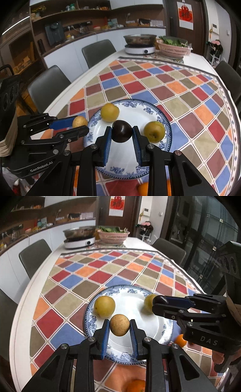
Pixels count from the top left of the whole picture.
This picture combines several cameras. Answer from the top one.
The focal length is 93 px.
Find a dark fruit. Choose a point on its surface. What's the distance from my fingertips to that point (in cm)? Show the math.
Where the fingertips would meet: pixel (122, 129), depth ~ 12.9 cm
Dark fruit: pixel (121, 133), depth ~ 10.7 cm
Forward = object depth - fingertip depth = 10.7 - 12.9 = -2.2 cm
Right of the fingertips ~ -0.1 cm
Down from the fingertips ~ -0.2 cm
Total distance = sqrt(forward**2 + right**2 + down**2) = sqrt((-2.2)**2 + (-0.1)**2 + (-0.2)**2) = 2.2 cm
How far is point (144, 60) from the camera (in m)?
0.523
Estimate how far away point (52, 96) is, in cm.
62.7
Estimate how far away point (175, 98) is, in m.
0.272
